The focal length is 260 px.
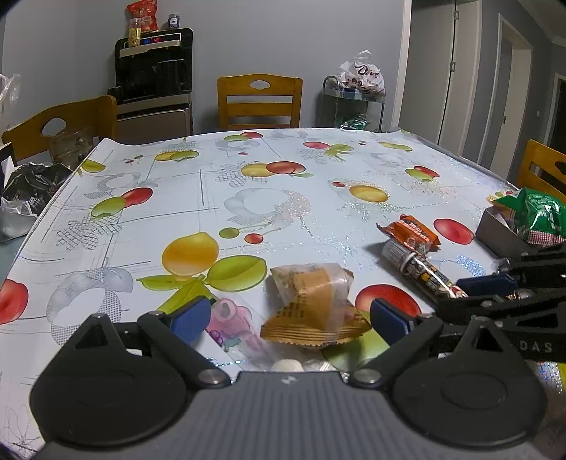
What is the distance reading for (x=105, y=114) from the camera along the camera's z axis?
1.533 ft

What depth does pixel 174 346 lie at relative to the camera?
0.07m

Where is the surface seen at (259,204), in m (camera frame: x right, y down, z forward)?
(-0.032, -0.037, 0.306)

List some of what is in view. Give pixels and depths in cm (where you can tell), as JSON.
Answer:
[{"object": "tan pastry packet", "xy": [313, 306], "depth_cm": 13.1}, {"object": "white candy", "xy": [287, 365], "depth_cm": 13.0}, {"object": "water dispenser", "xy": [154, 81]}, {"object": "pink-print clear wrapper", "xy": [230, 324]}, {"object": "trolley", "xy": [352, 103]}]

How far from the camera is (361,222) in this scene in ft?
0.93

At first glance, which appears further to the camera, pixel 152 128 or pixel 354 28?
pixel 354 28

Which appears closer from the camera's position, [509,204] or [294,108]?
[509,204]

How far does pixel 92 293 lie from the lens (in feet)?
0.57

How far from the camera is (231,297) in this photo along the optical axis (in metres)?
0.19

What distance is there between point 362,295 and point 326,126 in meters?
1.45

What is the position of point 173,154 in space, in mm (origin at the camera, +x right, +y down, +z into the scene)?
(-219, -156, 455)

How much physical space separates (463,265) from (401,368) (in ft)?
0.73

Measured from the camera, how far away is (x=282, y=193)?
1.093 ft

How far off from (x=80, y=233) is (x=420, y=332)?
33.2cm

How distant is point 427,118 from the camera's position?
2.16 meters

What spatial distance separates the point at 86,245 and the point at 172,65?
1126 millimetres

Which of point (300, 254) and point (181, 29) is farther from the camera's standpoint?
point (181, 29)

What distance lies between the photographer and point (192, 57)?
1.06 meters
